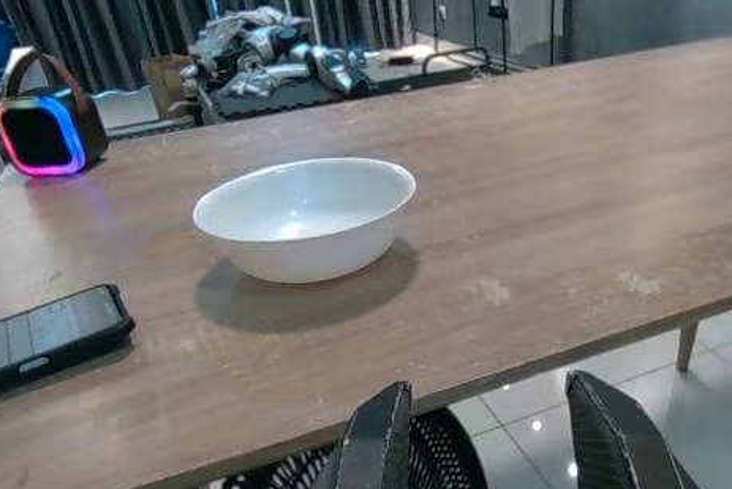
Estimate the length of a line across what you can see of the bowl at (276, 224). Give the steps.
True size ≈ 12.7 cm
Opposite edges: (204, 234), (403, 209)
Size in the image = sqrt((403 - 204)^2 + (234 - 209)^2) = 201 px
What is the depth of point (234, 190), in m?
0.466
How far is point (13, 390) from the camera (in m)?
0.346
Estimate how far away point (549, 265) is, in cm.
41.8
